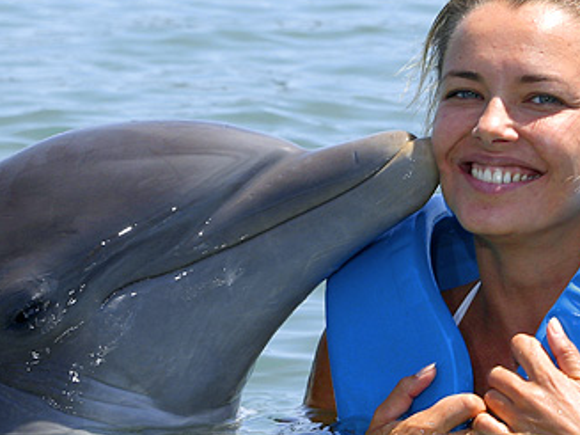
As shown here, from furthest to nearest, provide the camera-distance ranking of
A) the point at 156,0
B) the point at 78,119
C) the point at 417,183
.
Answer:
the point at 156,0 > the point at 78,119 > the point at 417,183

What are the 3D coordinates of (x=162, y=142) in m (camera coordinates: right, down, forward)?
(-0.38, -0.22, 5.49)

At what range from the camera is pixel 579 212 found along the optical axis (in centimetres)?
568

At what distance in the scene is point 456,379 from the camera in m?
5.61

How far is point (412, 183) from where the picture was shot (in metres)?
5.25

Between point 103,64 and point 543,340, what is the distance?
8657 mm

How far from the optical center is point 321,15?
15.9 metres

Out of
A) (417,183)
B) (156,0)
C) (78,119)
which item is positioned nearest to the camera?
(417,183)

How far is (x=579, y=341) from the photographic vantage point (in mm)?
5500

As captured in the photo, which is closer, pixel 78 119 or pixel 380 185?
pixel 380 185

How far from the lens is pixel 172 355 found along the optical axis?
558cm

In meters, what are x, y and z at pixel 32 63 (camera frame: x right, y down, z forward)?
(-1.91, -1.15, 13.82)

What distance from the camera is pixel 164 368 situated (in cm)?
559

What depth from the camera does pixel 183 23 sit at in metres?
15.4

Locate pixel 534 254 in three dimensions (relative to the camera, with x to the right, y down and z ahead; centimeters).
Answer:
(77, 12, 578)

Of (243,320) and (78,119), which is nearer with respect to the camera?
(243,320)

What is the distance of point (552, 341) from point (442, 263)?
82 centimetres

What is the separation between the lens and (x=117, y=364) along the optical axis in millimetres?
5573

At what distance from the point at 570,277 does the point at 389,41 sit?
29.7 feet

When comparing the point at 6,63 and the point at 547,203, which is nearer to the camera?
the point at 547,203

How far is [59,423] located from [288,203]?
1.00 metres

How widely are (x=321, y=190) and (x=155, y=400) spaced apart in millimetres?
884

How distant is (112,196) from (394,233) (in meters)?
0.95
